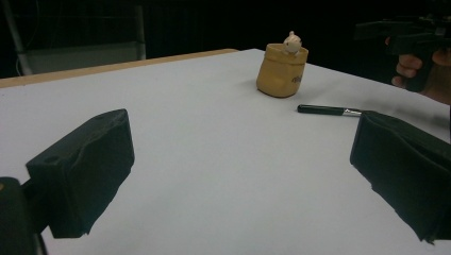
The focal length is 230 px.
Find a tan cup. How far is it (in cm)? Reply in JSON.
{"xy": [281, 72], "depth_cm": 38.3}
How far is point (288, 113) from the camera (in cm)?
35.5
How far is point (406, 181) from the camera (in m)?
0.07
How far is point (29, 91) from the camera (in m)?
0.32
